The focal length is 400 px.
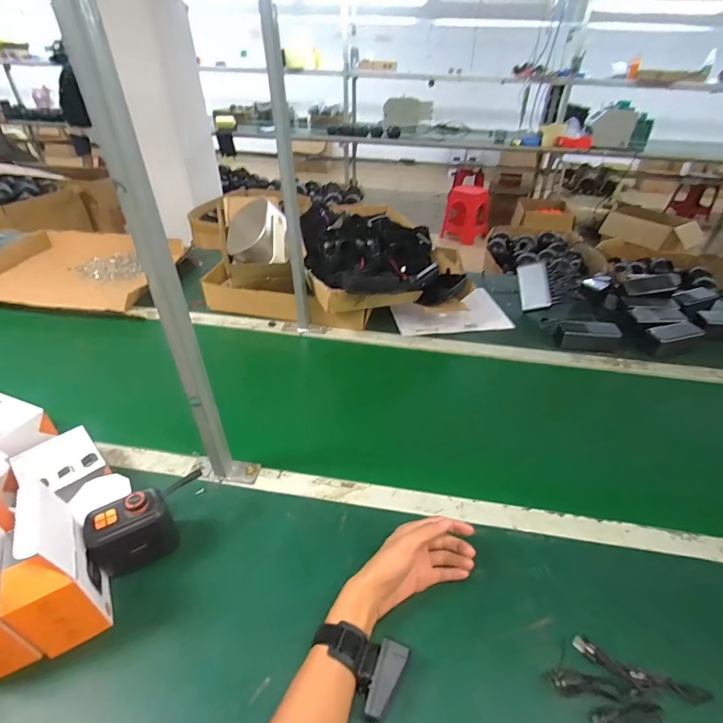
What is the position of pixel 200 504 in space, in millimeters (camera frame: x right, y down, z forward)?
(-238, 211, 601)

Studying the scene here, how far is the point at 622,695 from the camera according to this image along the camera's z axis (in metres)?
0.420

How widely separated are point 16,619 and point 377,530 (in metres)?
0.400

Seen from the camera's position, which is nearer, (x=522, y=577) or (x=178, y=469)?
(x=522, y=577)

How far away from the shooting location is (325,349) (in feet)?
3.207

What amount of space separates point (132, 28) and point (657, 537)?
9.524 ft

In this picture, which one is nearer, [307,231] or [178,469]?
[178,469]

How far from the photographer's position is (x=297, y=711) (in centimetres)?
37.7

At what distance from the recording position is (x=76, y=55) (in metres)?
0.332

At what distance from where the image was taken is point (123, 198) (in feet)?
1.303

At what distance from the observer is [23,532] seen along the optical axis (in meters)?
0.393

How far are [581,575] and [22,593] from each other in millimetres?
635

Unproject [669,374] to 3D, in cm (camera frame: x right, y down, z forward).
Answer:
(64.1, 2.7, 83.4)

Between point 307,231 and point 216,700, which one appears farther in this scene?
point 307,231

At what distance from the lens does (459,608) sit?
0.490 m

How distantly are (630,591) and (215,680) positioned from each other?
51.7 cm

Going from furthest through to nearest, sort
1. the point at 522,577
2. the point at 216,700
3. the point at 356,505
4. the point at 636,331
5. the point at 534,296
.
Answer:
1. the point at 534,296
2. the point at 636,331
3. the point at 356,505
4. the point at 522,577
5. the point at 216,700

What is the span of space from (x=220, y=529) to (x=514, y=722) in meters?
0.419

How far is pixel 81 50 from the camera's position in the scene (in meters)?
0.330

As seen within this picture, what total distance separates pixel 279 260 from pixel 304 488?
0.530 m

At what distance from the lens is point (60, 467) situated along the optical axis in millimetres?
574

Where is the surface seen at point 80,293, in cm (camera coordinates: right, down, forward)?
(-75.3, -18.2, 109.5)

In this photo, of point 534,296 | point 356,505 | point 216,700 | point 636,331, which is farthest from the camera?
point 534,296
